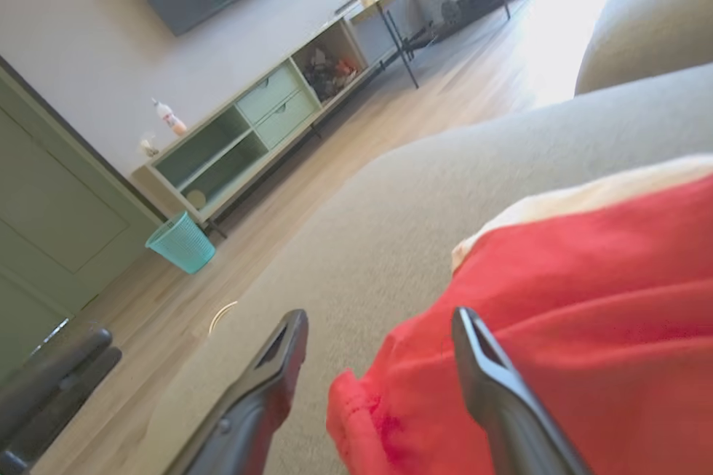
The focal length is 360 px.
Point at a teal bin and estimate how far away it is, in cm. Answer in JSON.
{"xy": [182, 243], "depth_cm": 182.5}
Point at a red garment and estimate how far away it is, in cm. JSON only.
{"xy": [635, 324], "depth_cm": 8.7}
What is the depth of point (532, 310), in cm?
11.0
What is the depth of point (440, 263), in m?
0.239
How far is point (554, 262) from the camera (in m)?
0.114
